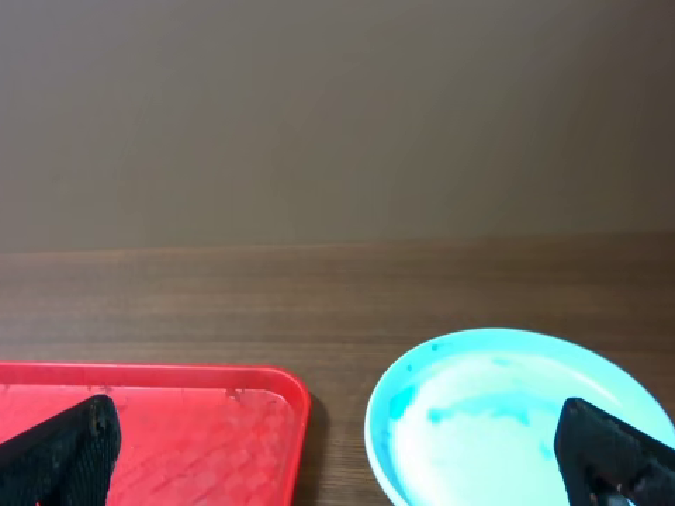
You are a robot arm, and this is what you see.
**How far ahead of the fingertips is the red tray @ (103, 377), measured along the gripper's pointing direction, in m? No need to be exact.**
Around 0.24 m forward.

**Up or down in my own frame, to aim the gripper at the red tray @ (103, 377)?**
It's down.

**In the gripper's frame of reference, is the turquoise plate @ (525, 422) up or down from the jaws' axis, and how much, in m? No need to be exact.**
Move 0.16 m down.

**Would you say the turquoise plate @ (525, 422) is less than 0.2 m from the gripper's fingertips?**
no

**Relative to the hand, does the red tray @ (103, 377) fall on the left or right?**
Left, no doubt.

